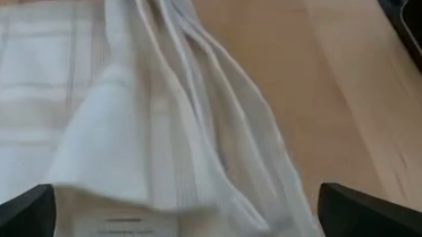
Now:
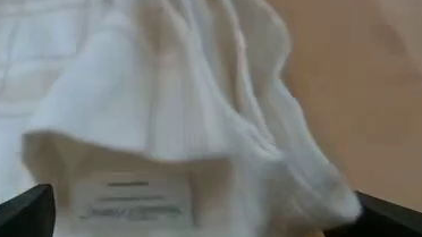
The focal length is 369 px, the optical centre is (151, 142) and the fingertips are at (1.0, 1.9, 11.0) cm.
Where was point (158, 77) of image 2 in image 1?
[150, 123]
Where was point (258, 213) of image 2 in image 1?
out of view
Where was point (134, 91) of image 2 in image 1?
[134, 143]
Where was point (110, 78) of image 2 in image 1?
[115, 133]
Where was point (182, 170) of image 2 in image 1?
[173, 213]
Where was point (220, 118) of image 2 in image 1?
[212, 177]
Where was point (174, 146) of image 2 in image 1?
[169, 197]
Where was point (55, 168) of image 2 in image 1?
[60, 201]
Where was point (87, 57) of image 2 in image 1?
[93, 111]
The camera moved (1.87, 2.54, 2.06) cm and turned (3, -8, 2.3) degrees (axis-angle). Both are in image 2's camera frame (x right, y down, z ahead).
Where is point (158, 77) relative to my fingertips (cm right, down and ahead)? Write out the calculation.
Match in image 1: (150, 123)
Lens distortion: small
Without the rotation = (150, 123) rotated by (-3, 8, -2.3) degrees = (201, 141)
Shift in y = 141 - 77 = 64 px
Pixels from centre = 141 - 142 = -1 px
Depth = (focal length * move down - pixels from centre * move ahead) / shift = (369 * 2.54 - (-1) * 2.06) / 64 = (937.26 - (-2.06)) / 64 = 939.32 / 64 = 14.7 cm
Right of the camera = (x - centre x) * depth / focal length = (158 - 151) * 14.7 / 369 = 0.3 cm
Down from the camera = (y - centre y) * depth / focal length = (77 - 142) * 14.7 / 369 = -2.6 cm
From the fingertips = (right, down, depth) - fingertips = (0.3, -2.6, 14.7) - (1.0, 1.9, 11.0) = (-0.7, -4.5, 3.7) cm
If I closed now, would that point be between the fingertips? no
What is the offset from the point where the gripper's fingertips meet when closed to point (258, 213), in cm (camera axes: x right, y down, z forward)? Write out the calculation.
Match in image 1: out of view, so can't triangulate
Depth by eye ~ 10.7 cm
Right of the camera = (x - centre x) * depth / focal length = (258 - 151) * 10.7 / 369 = 3.1 cm
Down from the camera = (y - centre y) * depth / focal length = (213 - 142) * 10.7 / 369 = 2.1 cm
From the fingertips = (right, down, depth) - fingertips = (3.1, 2.1, 10.7) - (1.0, 1.9, 11.0) = (2.1, 0.2, -0.3) cm
If I closed now, would that point be between the fingertips? maybe
